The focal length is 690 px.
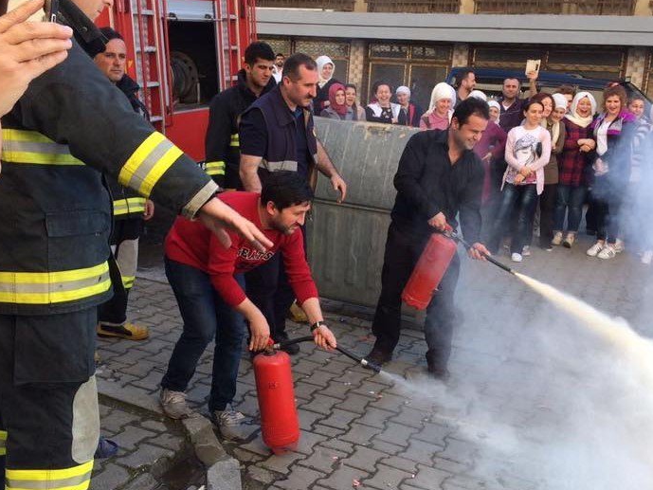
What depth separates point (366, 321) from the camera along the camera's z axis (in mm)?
5831

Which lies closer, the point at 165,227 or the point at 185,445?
the point at 185,445

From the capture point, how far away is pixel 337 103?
8782mm

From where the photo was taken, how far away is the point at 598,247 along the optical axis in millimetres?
8288

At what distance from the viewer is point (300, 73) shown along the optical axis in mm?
4443

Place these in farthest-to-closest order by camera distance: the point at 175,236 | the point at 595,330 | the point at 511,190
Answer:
the point at 511,190 > the point at 595,330 > the point at 175,236

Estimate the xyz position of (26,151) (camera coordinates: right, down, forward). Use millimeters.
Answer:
(-882, -275, 2022)

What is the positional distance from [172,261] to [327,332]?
2.95 feet

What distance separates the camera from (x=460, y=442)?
13.0 feet

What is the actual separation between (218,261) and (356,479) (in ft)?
4.33

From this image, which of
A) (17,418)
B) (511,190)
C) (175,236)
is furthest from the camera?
(511,190)

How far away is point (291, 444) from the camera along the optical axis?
365 centimetres

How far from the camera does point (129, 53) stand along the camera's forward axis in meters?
6.67

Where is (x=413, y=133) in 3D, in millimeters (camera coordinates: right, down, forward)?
(702, -900, 5538)

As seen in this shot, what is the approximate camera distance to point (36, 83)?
1.91m

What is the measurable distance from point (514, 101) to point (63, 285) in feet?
24.5

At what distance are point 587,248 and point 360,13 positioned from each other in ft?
47.1

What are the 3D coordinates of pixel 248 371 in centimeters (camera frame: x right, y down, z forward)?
(-53, 85, 465)

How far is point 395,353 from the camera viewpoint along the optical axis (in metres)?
5.21

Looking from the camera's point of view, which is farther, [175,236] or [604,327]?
[604,327]

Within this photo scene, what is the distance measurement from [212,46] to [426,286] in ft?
16.6

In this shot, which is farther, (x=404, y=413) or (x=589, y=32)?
(x=589, y=32)

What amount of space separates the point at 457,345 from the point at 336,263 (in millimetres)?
1211
